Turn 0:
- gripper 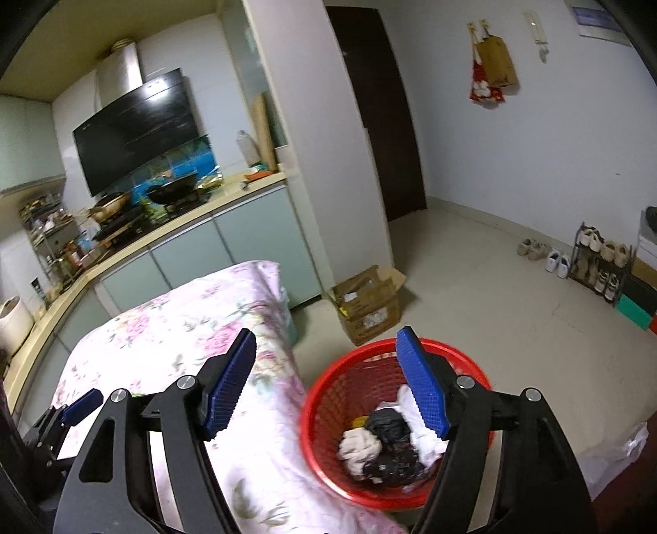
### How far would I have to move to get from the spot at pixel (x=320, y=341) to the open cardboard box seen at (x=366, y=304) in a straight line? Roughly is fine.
About 33 cm.

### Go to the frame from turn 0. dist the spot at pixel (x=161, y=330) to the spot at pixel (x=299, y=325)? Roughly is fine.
Close to 97 cm.

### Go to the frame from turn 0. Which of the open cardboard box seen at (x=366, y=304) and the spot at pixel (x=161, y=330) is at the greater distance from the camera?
The open cardboard box seen at (x=366, y=304) is farther.

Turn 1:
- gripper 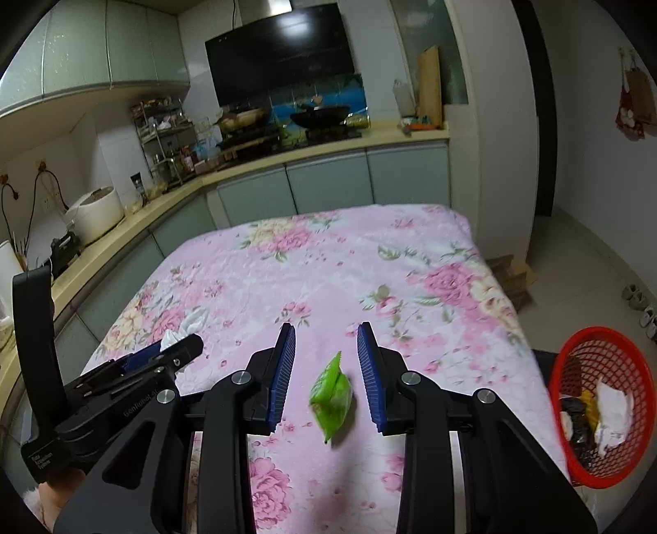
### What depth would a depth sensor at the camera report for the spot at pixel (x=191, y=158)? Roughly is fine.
Roughly 127 cm from the viewpoint.

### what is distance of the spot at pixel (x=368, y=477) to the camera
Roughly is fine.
I'd say 14 cm.

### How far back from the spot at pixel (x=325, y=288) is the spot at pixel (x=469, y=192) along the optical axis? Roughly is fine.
53 cm.

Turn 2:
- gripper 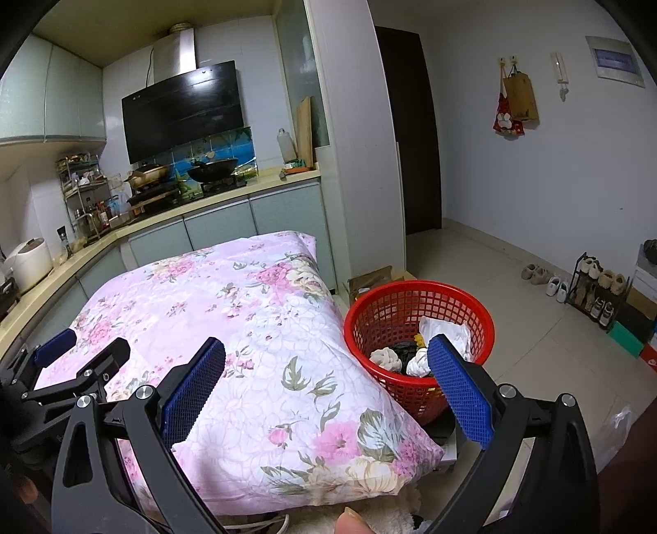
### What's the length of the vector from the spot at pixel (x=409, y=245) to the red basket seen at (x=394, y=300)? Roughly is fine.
I get 181 cm.

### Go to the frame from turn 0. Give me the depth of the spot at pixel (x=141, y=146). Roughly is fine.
Looks like 108 cm.

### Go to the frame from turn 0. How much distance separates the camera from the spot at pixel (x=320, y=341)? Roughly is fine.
122 cm from the camera.

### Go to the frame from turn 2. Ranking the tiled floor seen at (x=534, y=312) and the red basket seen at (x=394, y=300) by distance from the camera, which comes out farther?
Farther: the tiled floor

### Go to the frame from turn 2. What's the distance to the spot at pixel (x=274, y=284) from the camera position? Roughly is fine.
Somewhere near 42 cm.

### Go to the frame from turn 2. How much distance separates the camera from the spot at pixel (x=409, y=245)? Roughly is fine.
Somewhere near 209 cm.

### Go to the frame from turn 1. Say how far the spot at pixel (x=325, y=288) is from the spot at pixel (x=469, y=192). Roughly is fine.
My estimate is 85 cm.

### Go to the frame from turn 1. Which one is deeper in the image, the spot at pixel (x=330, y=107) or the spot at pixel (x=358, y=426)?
The spot at pixel (x=330, y=107) is more distant.

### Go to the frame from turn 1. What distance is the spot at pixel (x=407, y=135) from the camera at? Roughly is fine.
The spot at pixel (x=407, y=135) sits about 92 cm away.

